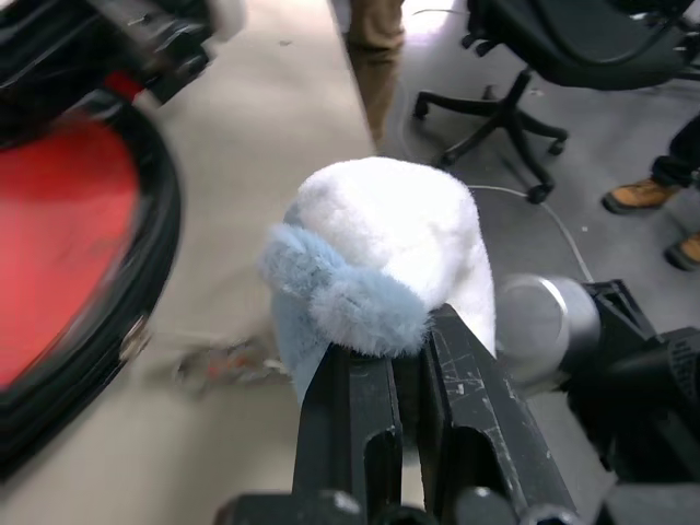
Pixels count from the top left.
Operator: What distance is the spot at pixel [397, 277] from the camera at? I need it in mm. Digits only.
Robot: 78
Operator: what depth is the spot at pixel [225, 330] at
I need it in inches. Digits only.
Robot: 5.3
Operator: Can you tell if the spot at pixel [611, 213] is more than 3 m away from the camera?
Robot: no
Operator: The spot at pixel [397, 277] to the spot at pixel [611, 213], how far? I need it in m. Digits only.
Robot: 1.526
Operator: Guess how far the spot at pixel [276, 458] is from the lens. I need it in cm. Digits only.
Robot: 11.6
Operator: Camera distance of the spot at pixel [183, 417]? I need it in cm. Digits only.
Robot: 11.7
